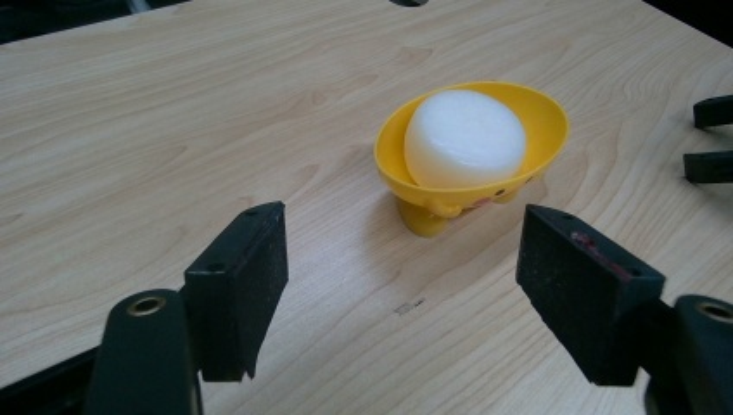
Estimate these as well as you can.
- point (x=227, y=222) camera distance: 9.0 inches
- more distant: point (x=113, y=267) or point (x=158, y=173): Point (x=158, y=173)
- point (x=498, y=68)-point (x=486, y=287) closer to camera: Point (x=486, y=287)
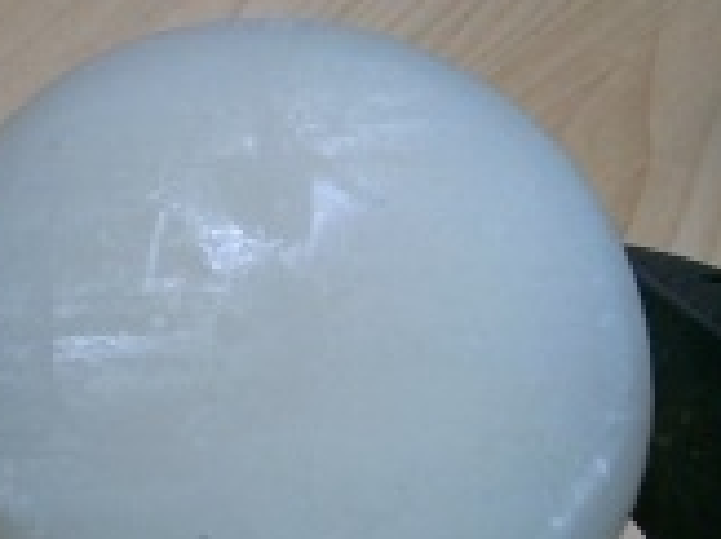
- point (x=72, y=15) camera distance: 9.7 inches
